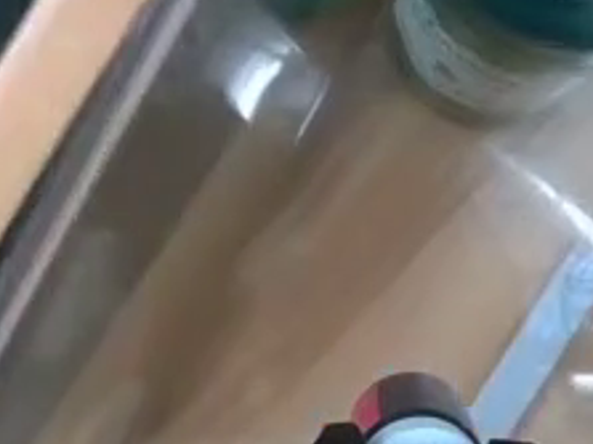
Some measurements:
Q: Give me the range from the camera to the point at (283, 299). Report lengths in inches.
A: The point at (283, 299) sits about 6.5 inches away.
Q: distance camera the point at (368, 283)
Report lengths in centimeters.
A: Roughly 16.2 centimeters.
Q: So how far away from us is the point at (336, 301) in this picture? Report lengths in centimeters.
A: Maybe 16.3 centimeters.
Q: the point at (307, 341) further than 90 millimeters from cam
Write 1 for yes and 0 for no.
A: 1
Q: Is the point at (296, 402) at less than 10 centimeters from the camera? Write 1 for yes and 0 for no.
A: 0
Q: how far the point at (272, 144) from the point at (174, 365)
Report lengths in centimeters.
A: It comes to 4.6 centimeters.
